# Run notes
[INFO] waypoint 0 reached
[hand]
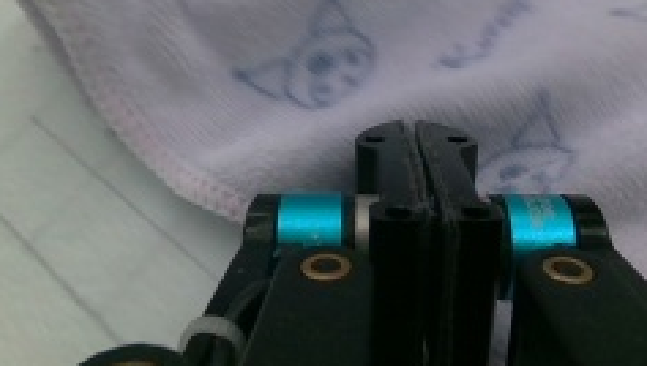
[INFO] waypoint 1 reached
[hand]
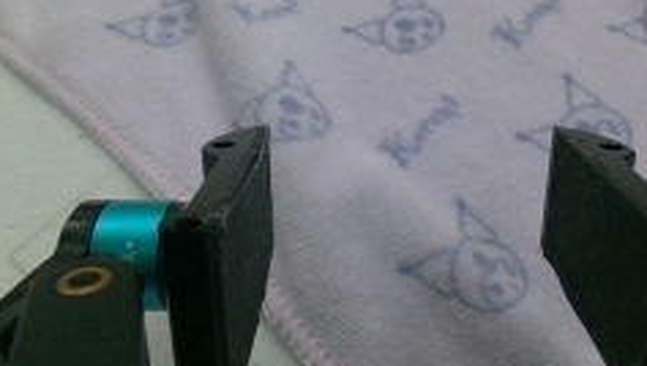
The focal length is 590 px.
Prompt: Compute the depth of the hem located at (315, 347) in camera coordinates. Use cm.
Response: The hem located at (315, 347) sits 12.8 centimeters from the camera.

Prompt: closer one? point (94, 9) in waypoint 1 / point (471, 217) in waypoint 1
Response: Between point (471, 217) in waypoint 1 and point (94, 9) in waypoint 1, the nearer to the camera turns out to be point (471, 217) in waypoint 1.

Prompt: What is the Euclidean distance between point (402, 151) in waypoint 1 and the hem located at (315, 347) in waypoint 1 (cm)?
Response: The segment joining point (402, 151) in waypoint 1 and the hem located at (315, 347) in waypoint 1 has a length of 5.5 centimeters.

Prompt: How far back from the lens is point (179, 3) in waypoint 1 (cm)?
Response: Relative to the camera, point (179, 3) in waypoint 1 sits at a depth of 19.0 centimeters.

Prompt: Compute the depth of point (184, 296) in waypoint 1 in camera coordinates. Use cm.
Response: The camera is separated from point (184, 296) in waypoint 1 by 7.4 centimeters.

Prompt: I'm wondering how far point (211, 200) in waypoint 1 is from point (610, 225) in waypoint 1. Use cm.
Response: The distance from point (610, 225) in waypoint 1 to point (211, 200) in waypoint 1 is 5.4 centimeters.

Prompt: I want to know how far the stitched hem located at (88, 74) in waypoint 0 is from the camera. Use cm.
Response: Seen from the camera, the stitched hem located at (88, 74) in waypoint 0 lies at a depth of 10.8 centimeters.

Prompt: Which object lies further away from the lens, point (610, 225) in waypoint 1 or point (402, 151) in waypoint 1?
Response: Of the pair point (610, 225) in waypoint 1 and point (402, 151) in waypoint 1, the one farther out is point (402, 151) in waypoint 1.

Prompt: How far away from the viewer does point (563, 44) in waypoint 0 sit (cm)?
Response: Point (563, 44) in waypoint 0 has a depth from the camera of 11.0 centimeters.

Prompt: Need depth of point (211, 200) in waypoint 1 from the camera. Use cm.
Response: From the look of it, point (211, 200) in waypoint 1 is 7.8 centimeters from the camera.

